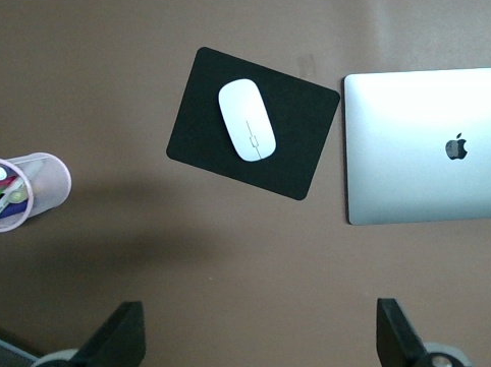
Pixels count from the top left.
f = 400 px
(1) Could you work out how far sideways the hand has to go to line up with the mouse at (244, 114), in inches? A rough figure will do. Digits only. Use signs: + is left.
Solution: +2
(2) how much further forward from the gripper tips to the mouse at (244, 114)
Use inches. A rough figure will do. Digits only.
Solution: 15
(3) What vertical jog, in the gripper's frame, puts the fingertips in line with the mouse at (244, 114), in inches? A rough figure will do. Digits only. Count up as positive.
Solution: +4
